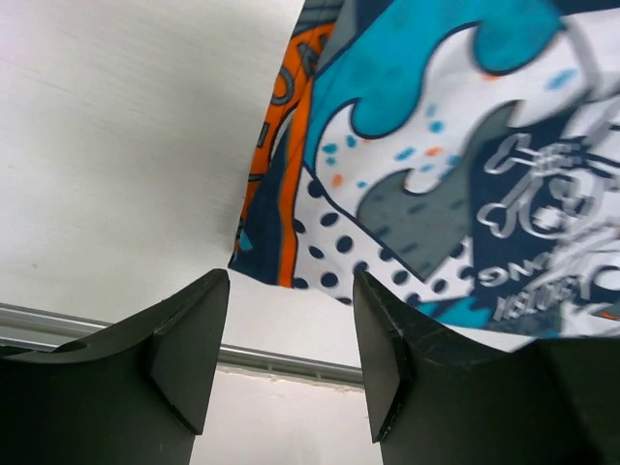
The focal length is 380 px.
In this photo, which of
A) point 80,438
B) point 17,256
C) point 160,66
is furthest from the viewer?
point 17,256

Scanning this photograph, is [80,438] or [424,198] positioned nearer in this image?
[80,438]

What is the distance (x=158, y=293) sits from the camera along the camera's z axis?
0.280 meters

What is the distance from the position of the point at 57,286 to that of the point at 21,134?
4.57 inches

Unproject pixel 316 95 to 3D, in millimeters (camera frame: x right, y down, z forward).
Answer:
(7, -69, 187)

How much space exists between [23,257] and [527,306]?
346 mm

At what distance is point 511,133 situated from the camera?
201 mm

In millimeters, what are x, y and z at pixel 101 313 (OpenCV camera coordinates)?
(-154, 59, 288)

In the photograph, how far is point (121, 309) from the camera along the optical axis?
28.8 centimetres

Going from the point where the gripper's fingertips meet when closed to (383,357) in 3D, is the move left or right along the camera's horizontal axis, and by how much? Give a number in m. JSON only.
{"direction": "right", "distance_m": 0.025}

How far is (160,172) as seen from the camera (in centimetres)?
21.9

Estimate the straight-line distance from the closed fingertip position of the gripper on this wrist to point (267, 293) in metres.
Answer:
0.147

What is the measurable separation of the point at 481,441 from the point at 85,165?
0.746 feet

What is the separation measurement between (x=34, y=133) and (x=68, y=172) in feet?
0.084

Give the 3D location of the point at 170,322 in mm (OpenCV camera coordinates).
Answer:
(-32, 21, 92)

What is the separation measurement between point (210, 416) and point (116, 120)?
0.316 metres

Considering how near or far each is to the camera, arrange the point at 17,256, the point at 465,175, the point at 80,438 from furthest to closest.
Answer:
the point at 17,256 → the point at 465,175 → the point at 80,438

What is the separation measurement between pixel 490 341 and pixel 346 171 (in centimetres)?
26.1

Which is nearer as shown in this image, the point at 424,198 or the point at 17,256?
the point at 424,198

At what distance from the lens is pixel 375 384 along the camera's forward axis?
0.102 m

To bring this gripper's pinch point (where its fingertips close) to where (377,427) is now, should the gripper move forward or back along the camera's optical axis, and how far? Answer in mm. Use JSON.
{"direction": "back", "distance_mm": 50}

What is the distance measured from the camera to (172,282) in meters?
0.275

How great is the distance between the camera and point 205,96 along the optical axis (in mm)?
194

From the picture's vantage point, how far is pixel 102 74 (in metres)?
0.182

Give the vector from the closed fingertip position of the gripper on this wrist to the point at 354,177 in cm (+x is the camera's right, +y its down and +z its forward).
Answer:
(3.3, -4.9, 5.8)

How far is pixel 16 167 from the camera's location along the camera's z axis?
207 mm

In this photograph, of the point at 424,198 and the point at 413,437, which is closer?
the point at 413,437
